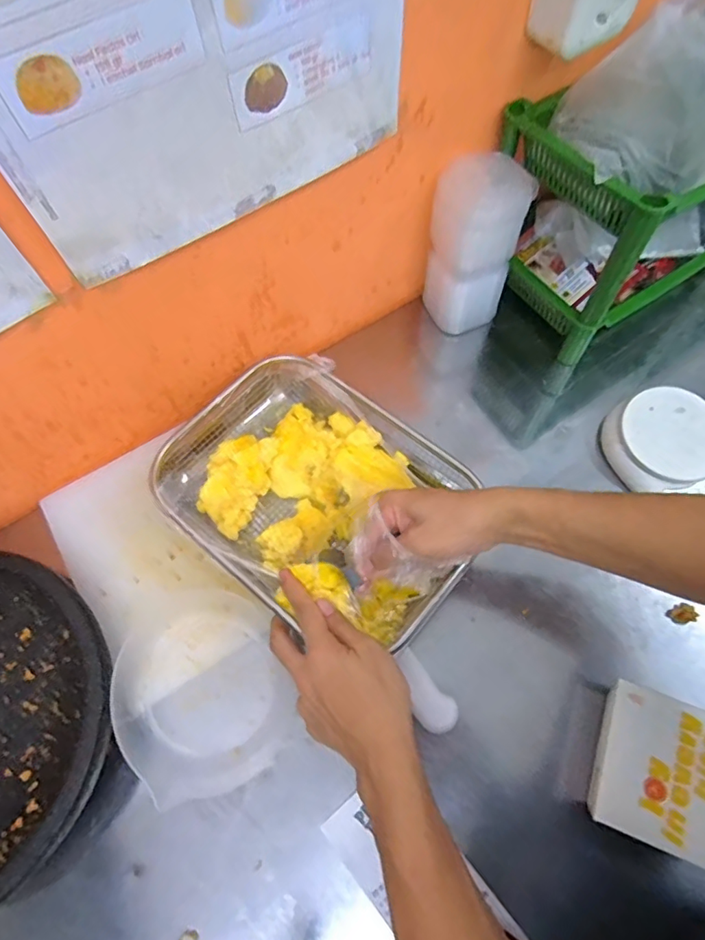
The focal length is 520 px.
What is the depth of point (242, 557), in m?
0.471
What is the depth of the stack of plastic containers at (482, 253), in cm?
58.9
